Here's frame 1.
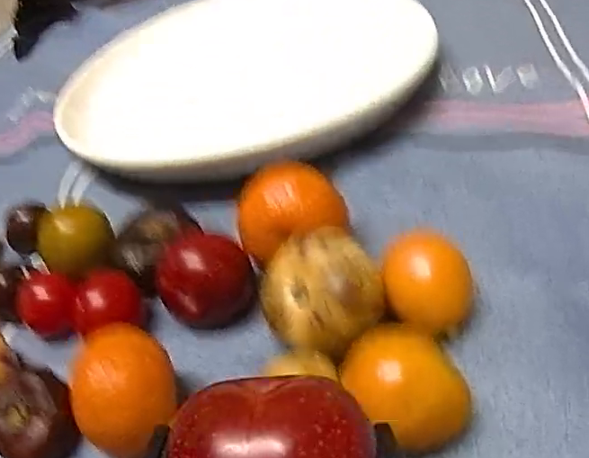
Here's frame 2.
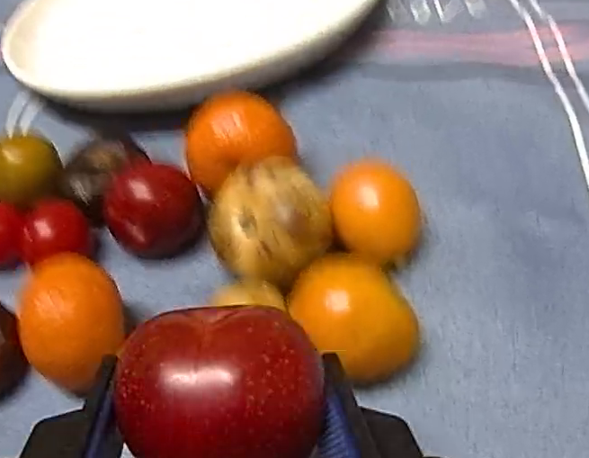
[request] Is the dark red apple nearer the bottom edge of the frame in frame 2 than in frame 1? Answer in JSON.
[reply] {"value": "no"}
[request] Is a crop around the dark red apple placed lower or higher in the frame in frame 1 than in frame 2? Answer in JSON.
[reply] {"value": "lower"}
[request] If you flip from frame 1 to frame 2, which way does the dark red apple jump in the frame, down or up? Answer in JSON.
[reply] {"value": "up"}
